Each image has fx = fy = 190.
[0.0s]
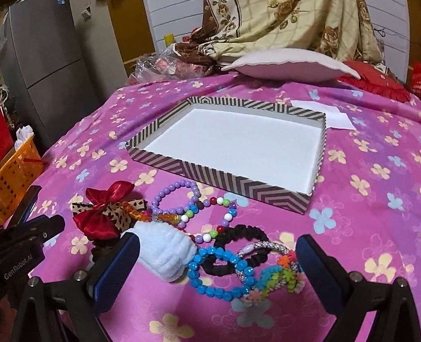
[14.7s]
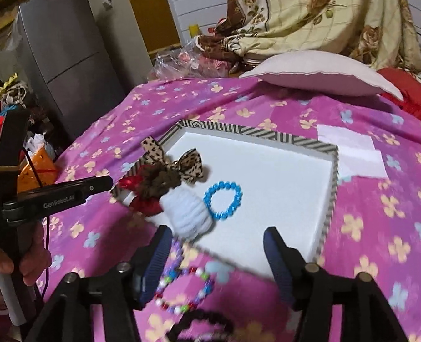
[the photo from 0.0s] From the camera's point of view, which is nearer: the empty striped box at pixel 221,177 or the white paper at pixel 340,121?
empty striped box

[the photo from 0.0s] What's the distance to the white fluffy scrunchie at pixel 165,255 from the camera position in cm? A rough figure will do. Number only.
17

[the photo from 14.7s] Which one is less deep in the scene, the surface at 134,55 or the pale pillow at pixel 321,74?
pale pillow at pixel 321,74

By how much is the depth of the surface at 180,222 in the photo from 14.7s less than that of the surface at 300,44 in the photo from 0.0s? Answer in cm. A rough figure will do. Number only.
46

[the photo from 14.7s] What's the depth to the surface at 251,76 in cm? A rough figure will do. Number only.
42

